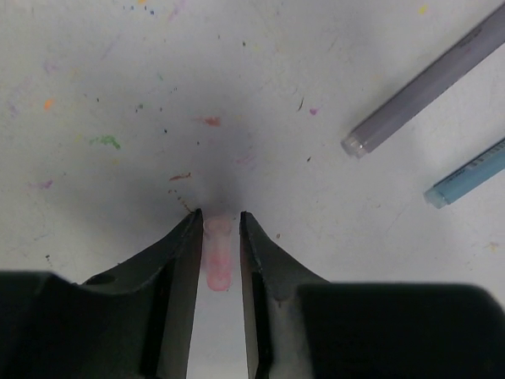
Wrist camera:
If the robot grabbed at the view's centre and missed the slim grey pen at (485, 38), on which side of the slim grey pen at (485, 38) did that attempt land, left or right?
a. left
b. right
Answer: a.
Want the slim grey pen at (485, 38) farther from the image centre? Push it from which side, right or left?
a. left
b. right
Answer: a.
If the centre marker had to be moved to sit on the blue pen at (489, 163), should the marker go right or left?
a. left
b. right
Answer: b.
